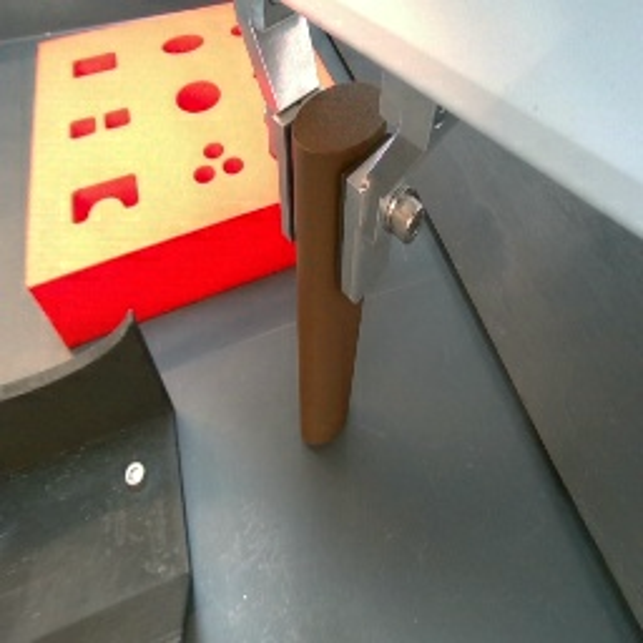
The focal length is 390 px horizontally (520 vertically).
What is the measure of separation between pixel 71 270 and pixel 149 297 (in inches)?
1.88

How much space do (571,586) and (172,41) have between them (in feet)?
1.389

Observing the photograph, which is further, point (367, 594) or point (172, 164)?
point (172, 164)

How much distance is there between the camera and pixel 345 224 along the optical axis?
0.126 m

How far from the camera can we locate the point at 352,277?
0.136 m

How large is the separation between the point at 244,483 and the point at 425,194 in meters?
0.219

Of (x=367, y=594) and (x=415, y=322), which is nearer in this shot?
(x=367, y=594)

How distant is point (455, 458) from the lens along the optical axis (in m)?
0.233

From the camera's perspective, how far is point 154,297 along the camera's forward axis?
0.263 m

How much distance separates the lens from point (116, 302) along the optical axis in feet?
0.830

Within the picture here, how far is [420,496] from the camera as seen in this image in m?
0.222

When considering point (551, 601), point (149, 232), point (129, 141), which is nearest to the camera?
point (551, 601)

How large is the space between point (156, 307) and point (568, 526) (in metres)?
0.273

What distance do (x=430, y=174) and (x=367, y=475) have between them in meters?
0.193

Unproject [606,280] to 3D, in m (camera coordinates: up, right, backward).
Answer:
(0.017, 0.165, -0.218)

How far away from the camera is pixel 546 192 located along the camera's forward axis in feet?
0.819

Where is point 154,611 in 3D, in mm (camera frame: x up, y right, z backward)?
(-99, -73, -177)

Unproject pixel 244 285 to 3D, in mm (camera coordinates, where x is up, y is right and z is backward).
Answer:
(20, -51, -289)

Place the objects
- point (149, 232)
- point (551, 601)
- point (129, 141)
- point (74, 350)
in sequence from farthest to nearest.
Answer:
point (129, 141) > point (74, 350) > point (149, 232) > point (551, 601)

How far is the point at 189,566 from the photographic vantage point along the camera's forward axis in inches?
7.87

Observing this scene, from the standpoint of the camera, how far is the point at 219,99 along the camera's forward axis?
319 mm

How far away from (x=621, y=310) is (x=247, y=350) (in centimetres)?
22.0

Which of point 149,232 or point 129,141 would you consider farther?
point 129,141
